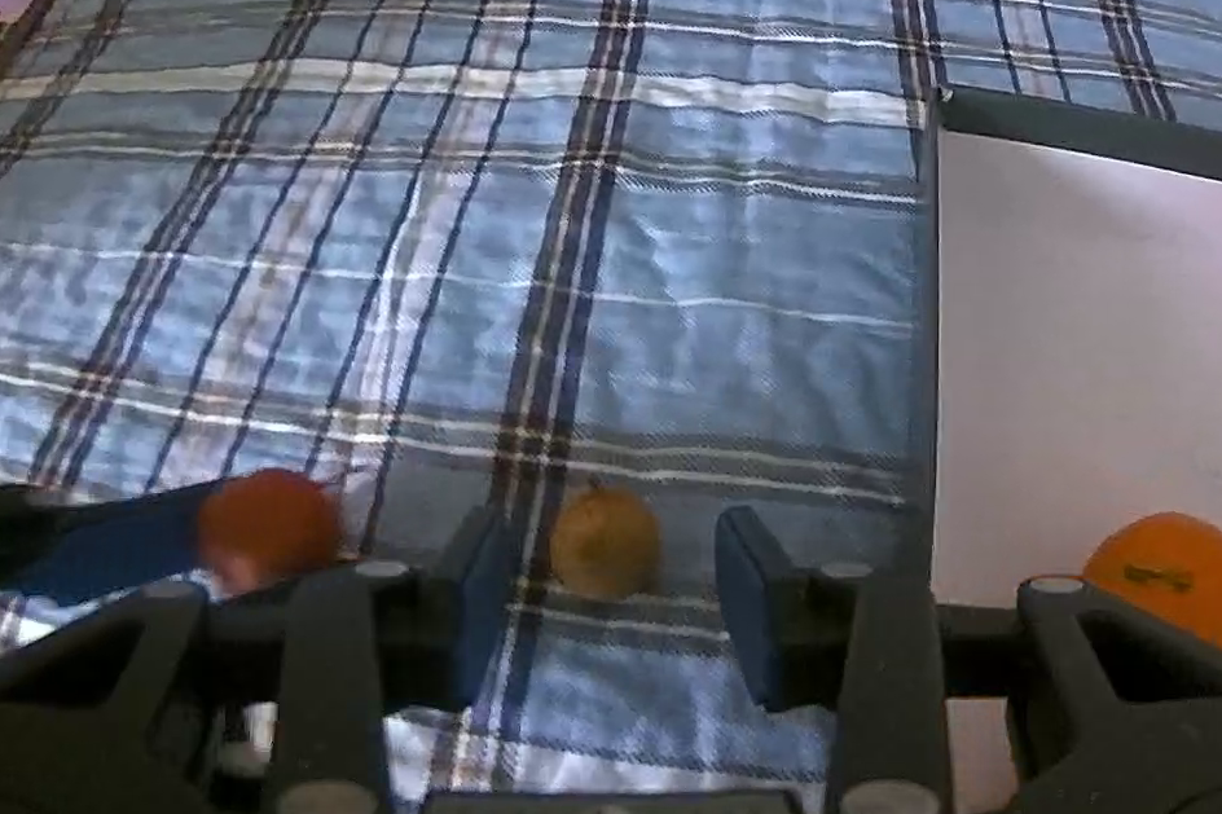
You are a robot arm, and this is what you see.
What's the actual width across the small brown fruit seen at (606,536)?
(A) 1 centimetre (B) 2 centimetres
B
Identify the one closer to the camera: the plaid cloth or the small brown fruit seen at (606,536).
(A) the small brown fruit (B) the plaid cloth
A
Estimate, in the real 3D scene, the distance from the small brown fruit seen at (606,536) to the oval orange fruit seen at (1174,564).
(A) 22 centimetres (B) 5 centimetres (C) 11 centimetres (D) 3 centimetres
C
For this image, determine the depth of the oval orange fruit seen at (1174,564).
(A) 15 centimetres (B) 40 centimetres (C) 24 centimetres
A
